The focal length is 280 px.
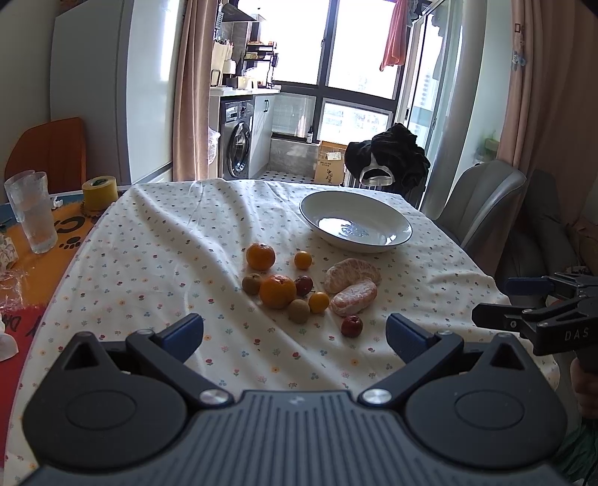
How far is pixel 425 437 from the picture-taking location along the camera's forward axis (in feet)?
0.136

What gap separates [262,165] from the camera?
9.156 feet

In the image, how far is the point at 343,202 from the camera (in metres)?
0.554

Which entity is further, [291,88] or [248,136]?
[291,88]

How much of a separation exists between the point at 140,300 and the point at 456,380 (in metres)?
0.328

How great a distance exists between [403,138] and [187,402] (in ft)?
4.855

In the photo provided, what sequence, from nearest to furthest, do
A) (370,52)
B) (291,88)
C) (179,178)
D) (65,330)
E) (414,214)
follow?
(65,330) → (414,214) → (179,178) → (370,52) → (291,88)

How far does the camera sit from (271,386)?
0.236 metres

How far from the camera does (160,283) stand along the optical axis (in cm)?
32.2

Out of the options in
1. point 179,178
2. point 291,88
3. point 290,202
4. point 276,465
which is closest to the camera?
point 276,465

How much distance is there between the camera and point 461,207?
1222 mm

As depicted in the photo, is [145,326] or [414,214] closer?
[145,326]

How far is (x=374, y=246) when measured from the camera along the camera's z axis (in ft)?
1.321

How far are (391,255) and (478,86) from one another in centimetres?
125.2

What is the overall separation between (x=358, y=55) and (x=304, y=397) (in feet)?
9.932

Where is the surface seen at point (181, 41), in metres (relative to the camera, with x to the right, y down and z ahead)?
(-0.520, -0.943, 0.917)

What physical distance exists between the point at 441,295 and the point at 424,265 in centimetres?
7.4

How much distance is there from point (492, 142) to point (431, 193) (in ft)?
1.542

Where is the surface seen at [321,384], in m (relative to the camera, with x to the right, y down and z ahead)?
(0.024, 0.127, 0.240)

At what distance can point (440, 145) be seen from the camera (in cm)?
126.5

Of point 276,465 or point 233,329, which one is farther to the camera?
point 233,329

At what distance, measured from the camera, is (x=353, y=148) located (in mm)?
1347

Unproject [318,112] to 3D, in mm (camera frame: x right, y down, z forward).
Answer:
(238, -1448, 2687)
